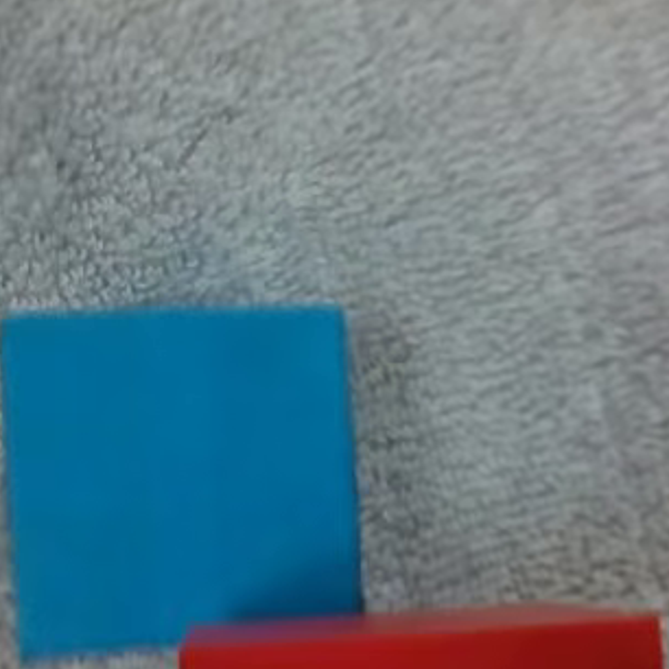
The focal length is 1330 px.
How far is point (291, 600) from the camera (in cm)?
14.6
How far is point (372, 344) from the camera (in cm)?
18.7
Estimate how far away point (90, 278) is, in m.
0.183
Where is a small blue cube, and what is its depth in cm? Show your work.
Location: (182, 440)
Opposite edges: (7, 487), (352, 466)
Apparent span = √((352 − 7)² + (487 − 466)²) = 346 px
Real span ≈ 3.8 cm
Distance from the camera = focal length × real span ÷ apparent span = 1330 × 3.8 ÷ 346 = 14.6 cm
